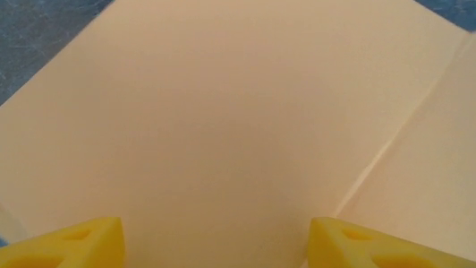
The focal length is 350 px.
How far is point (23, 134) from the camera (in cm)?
11.0
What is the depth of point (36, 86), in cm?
11.5
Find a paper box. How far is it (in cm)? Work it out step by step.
Pixel: (259, 90)
Endpoints: (67, 45), (462, 255)
Apparent size = √((462 − 67)² + (255 − 45)²) = 447 px
Real size ≈ 13.6 cm
Depth = focal length × real size / apparent size = 350 × 13.6 / 447 = 10.6 cm
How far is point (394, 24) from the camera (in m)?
0.119
